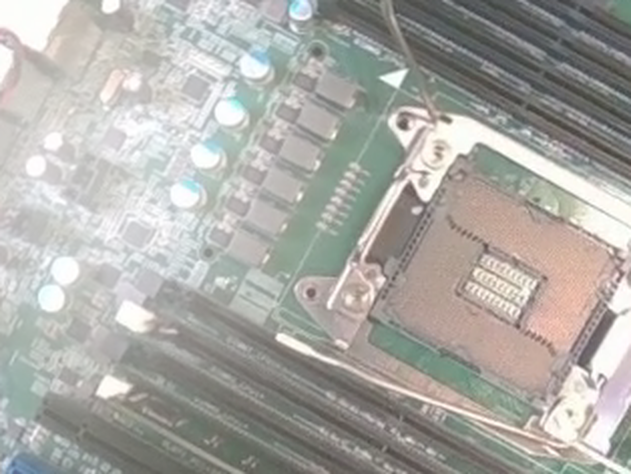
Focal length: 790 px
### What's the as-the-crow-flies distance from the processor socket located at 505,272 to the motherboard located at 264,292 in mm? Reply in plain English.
I'd say 70 millimetres.

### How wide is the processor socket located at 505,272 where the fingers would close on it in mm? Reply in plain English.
Approximately 59 millimetres.

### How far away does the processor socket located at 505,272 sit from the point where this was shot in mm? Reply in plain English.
Around 228 millimetres.

